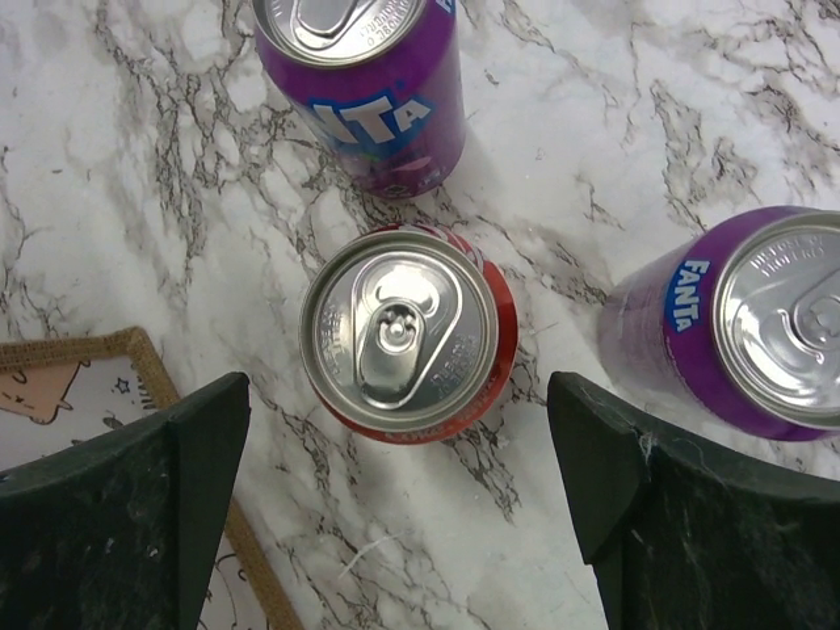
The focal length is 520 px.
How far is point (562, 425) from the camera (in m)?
0.14
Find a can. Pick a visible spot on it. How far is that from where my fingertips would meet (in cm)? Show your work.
Where the fingertips would meet: at (398, 381), depth ≈ 14.9 cm
Can: at (410, 331), depth ≈ 13.8 cm
Forward = object depth - fingertip depth = 13.8 - 14.9 = -1.1 cm
Right of the fingertips ≈ 0.4 cm
Down from the fingertips ≈ -1.5 cm
Distance = √(forward² + right² + down²) = √((-1.1)² + 0.4² + (-1.5)²) = 1.9 cm
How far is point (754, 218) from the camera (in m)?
0.14
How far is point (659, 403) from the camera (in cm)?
23.6
